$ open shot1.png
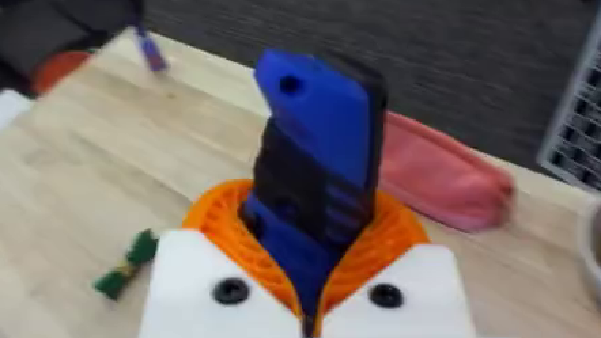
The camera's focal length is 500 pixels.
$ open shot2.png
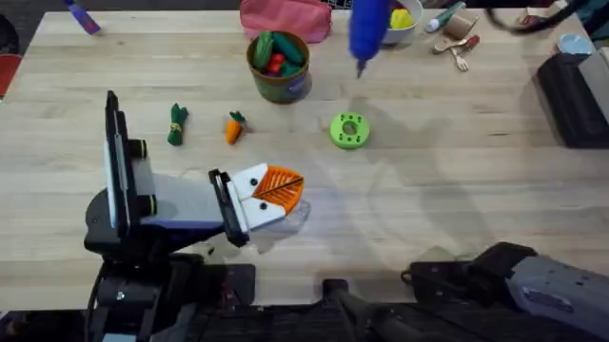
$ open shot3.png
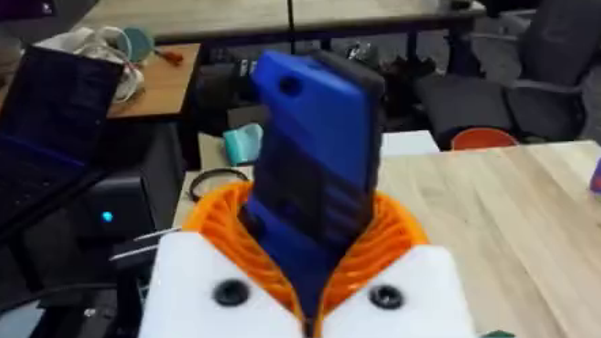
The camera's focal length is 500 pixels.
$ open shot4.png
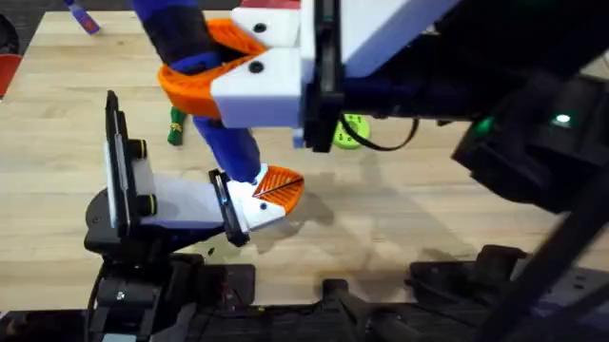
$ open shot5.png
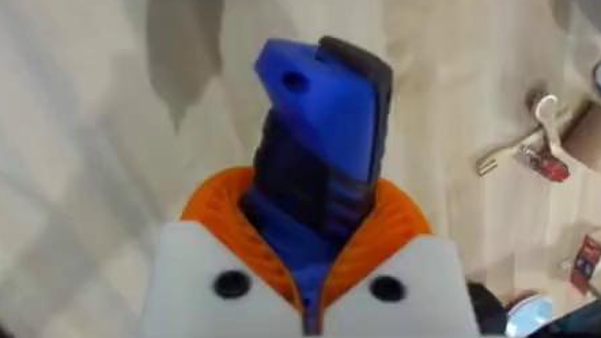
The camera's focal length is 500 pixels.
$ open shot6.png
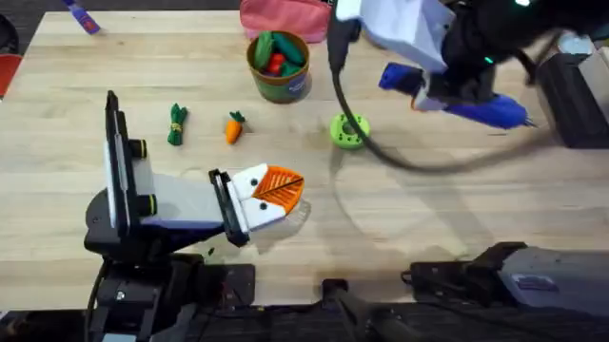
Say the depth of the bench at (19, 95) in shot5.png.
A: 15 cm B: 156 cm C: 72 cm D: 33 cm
D
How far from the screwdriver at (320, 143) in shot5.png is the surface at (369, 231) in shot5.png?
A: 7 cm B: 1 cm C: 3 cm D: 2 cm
C
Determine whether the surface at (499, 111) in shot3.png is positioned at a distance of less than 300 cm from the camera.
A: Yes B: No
A
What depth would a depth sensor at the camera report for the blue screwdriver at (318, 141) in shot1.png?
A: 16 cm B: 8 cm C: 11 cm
A
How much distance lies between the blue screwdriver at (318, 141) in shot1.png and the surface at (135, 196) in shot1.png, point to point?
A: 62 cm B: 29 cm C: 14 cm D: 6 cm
A
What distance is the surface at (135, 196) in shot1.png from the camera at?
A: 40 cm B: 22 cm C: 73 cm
C
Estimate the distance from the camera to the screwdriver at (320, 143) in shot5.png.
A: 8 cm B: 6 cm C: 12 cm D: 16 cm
D
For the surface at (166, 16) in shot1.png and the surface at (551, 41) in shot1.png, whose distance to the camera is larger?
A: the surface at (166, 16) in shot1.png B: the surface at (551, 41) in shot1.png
A
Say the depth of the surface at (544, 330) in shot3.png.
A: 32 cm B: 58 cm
B
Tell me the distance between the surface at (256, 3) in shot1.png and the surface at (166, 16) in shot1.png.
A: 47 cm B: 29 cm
A
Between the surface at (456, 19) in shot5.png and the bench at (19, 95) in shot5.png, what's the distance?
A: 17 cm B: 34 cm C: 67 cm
B
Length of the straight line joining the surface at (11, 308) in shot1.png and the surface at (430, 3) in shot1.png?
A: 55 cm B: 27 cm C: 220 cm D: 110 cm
C
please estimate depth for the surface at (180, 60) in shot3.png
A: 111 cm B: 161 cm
B
